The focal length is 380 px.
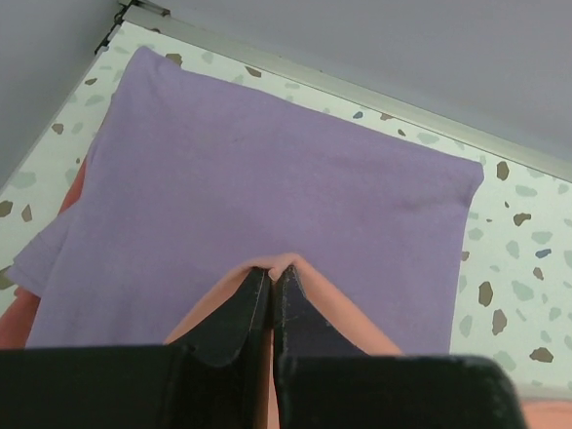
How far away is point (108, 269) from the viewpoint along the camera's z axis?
222 millimetres

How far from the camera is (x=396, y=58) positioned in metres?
0.334

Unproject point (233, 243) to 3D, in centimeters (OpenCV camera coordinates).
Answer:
(-3.3, 1.8, 23.9)

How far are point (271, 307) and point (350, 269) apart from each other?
0.477 ft

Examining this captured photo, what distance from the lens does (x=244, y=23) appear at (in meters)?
0.362

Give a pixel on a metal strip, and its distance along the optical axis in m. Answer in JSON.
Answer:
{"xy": [365, 93], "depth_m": 0.363}

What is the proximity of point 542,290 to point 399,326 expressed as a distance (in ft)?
0.526

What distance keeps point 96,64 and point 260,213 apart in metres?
0.222

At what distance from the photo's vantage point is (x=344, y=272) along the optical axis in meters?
0.239

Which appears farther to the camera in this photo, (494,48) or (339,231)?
(494,48)

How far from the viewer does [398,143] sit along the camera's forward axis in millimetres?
262

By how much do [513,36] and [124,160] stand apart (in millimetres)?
295

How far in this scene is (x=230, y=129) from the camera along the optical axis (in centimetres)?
26.2

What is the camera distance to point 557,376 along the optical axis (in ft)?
0.926

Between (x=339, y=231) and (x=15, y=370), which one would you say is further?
(x=339, y=231)

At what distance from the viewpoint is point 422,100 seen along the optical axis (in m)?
0.361

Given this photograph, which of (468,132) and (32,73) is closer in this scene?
(32,73)

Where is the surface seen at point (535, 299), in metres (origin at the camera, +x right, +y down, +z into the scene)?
(0.203, 0.070, 0.302)
